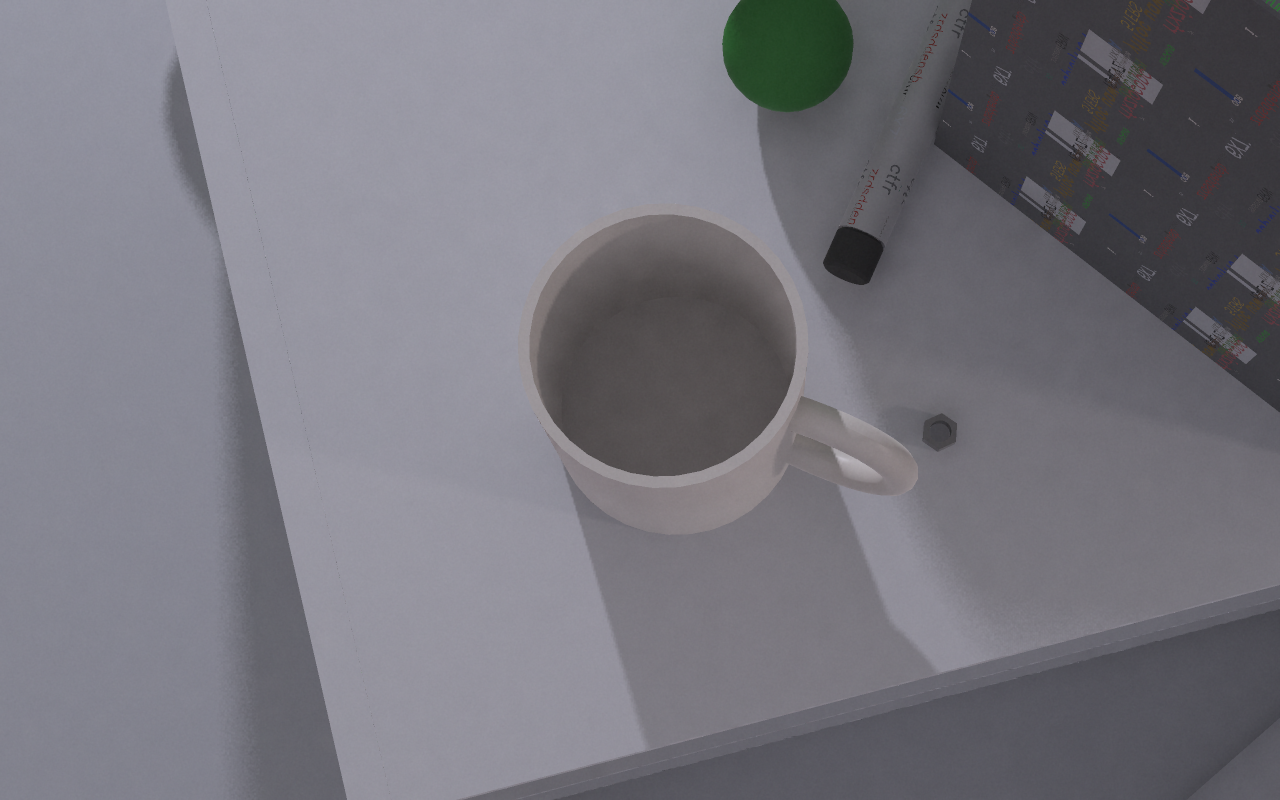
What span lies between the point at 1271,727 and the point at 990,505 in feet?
1.041

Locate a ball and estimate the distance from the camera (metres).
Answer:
[787, 51], 0.645 metres

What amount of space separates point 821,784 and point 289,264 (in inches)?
14.51

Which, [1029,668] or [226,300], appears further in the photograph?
[226,300]

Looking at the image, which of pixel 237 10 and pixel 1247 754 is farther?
pixel 1247 754

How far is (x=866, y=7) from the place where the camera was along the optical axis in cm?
68.6

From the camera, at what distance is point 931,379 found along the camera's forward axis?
663 millimetres

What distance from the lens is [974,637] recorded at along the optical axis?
0.648m

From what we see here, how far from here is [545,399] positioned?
1.978 feet

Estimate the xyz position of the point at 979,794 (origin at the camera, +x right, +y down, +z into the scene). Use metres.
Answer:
(0.143, 0.166, 0.920)

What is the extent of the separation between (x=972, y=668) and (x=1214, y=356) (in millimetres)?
176

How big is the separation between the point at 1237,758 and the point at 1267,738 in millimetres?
20

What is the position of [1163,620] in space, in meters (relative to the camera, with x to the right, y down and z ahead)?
(0.187, 0.079, 0.782)

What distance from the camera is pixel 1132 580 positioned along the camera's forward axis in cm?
64.9

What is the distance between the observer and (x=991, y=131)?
2.060ft

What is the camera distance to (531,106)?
0.686 meters

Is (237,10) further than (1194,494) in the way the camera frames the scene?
Yes

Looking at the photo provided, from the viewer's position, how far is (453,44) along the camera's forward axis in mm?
691
